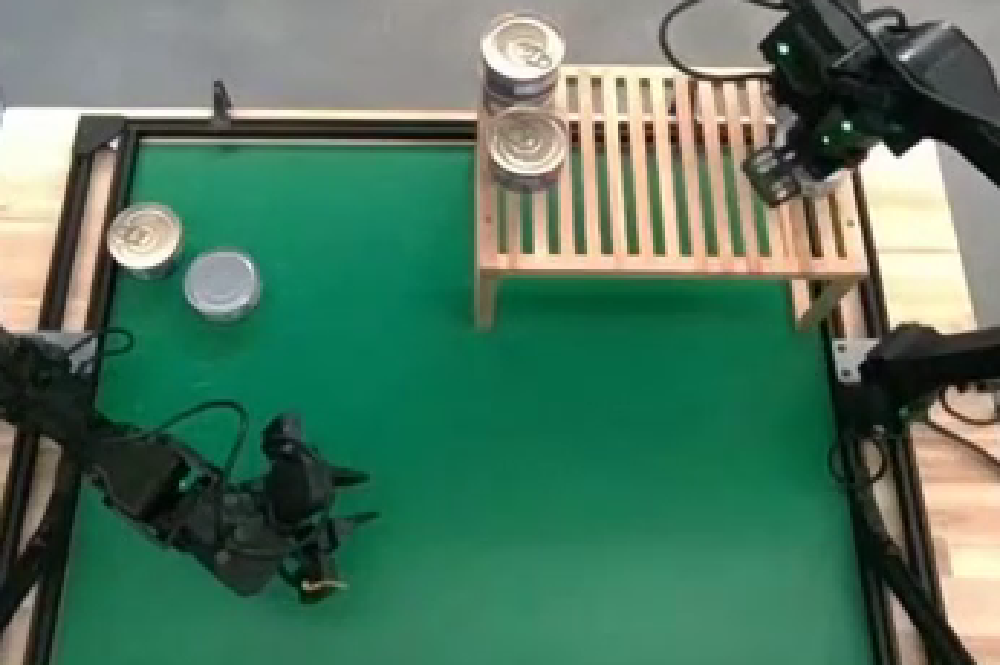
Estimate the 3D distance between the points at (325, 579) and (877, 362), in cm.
58.0
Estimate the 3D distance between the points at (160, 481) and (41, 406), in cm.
13.1
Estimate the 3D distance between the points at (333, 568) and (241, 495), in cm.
10.9
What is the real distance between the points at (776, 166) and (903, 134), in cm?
14.2
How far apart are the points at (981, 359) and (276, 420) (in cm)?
65.4
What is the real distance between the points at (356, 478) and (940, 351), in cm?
57.7
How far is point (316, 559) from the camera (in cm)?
85.6
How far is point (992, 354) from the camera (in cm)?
79.7
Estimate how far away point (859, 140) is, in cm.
78.1
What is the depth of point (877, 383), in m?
0.92
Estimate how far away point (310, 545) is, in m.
0.88
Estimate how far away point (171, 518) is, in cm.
78.6
